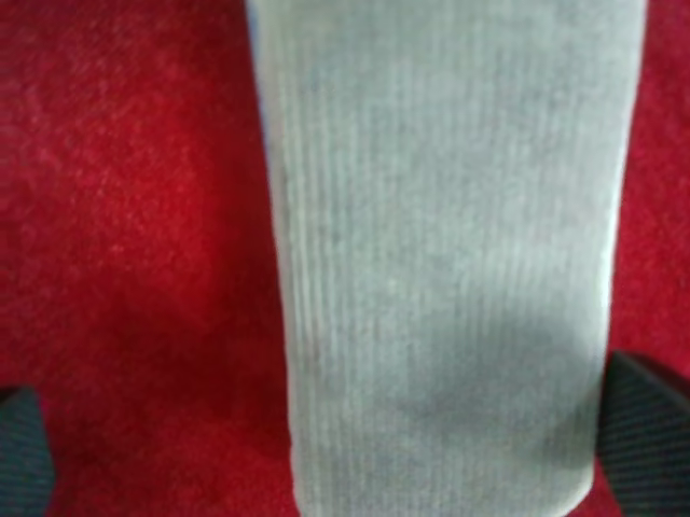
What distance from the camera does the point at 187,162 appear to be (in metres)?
0.120

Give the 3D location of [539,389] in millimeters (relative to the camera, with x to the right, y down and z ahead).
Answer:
(31, 19, 109)

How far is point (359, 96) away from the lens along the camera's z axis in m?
0.090

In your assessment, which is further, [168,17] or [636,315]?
[636,315]

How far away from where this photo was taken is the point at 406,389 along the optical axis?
0.350ft

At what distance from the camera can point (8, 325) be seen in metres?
0.130

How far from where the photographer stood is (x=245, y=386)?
13.9 centimetres

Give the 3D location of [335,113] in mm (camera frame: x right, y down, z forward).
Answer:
(-2, -22, 91)

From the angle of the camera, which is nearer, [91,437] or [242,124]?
[242,124]

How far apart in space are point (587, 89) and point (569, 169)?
11 millimetres

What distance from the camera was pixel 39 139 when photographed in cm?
11.6

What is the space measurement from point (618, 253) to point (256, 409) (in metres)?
0.081

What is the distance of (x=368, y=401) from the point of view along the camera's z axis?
0.107 meters

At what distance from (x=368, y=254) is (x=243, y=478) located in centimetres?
7.4

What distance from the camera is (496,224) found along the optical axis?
0.098 meters

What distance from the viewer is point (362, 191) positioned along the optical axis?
95 millimetres

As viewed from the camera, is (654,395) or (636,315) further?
(636,315)

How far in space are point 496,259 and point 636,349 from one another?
61 mm

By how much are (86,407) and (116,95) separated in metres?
0.065

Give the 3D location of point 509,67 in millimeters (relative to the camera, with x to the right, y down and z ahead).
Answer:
(21, -28, 90)

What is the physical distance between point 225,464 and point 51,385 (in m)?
0.040

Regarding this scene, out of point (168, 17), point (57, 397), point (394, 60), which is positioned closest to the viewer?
point (394, 60)

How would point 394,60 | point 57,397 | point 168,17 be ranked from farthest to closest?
1. point 57,397
2. point 168,17
3. point 394,60
